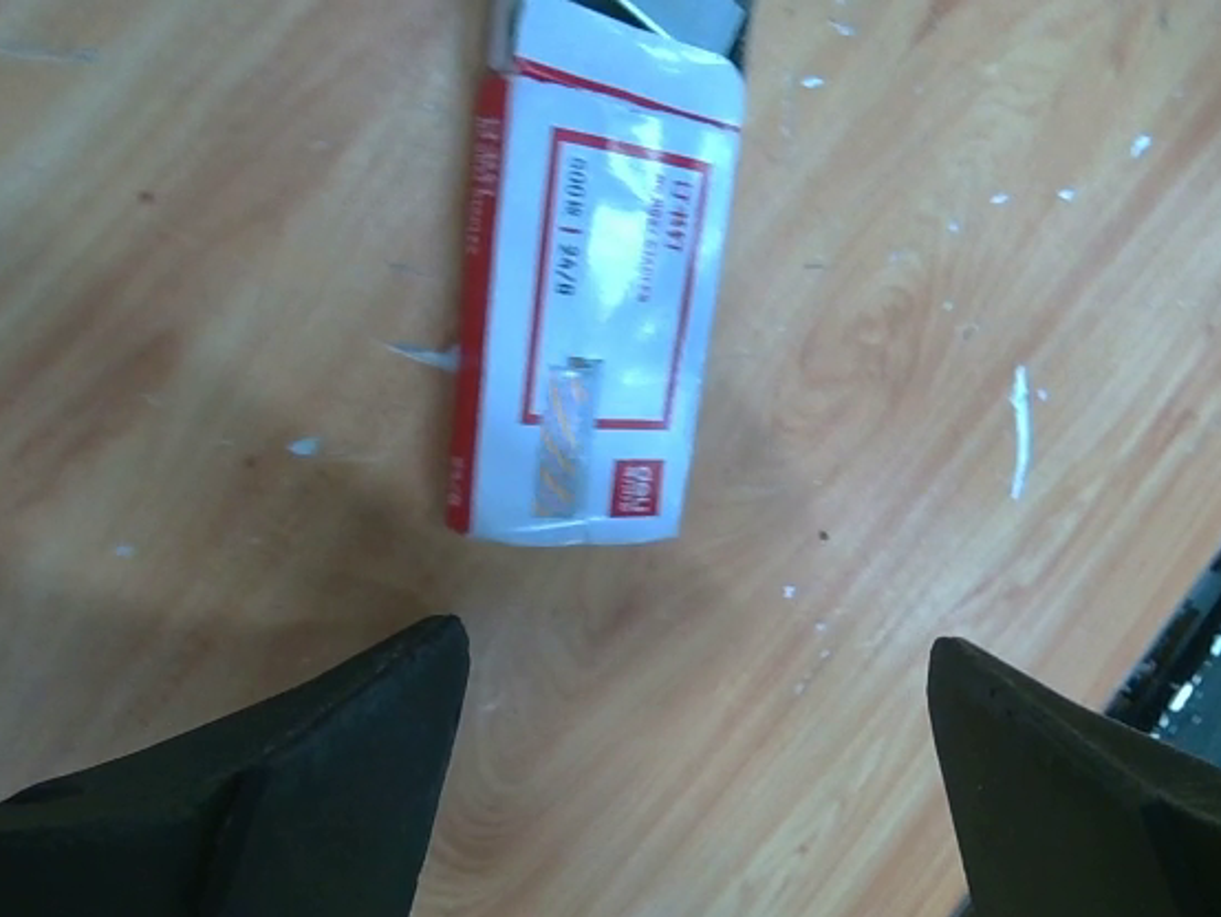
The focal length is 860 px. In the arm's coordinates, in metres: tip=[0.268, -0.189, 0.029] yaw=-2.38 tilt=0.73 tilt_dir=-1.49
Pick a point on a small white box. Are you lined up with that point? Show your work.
Small white box: at (604, 155)
Where the gripper would land, going straight down: (633, 596)
Error right in the image: about -0.012 m
Error up in the image: about 0.078 m
Image right, in the arm's axes = (cos(yaw), sin(yaw)) = (cos(-2.38), sin(-2.38)) = (-0.724, -0.690)
Image up, in the arm's axes = (-sin(yaw), cos(yaw)) = (0.690, -0.724)
Move = error right * image right + error up * image up = -0.012 * (-0.724, -0.690) + 0.078 * (0.690, -0.724) = (0.063, -0.048) m
New position = tip + move = (0.268, -0.189) + (0.063, -0.048) = (0.331, -0.237) m
Length of the move = sqrt(0.063^2 + (-0.048)^2) = 0.079 m
Lined up (within 0.02 m)? 0.079 >= 0.02, so no
